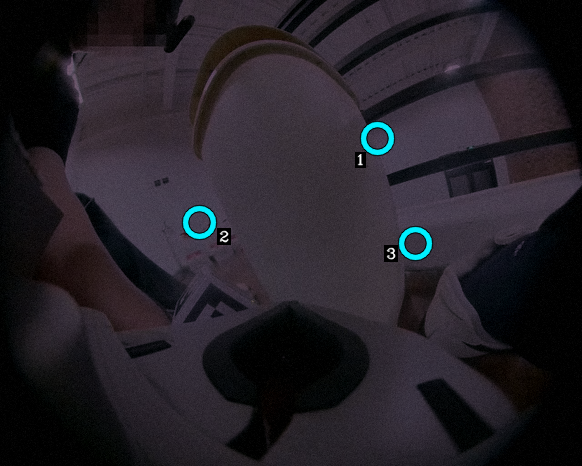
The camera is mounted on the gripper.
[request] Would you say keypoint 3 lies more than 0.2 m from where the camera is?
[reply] yes
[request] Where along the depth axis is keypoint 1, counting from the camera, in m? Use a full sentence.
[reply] Seen from the camera, keypoint 1 lies at a depth of 4.16 m.
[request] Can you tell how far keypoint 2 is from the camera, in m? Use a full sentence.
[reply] The range from the camera to keypoint 2 is 1.89 m.
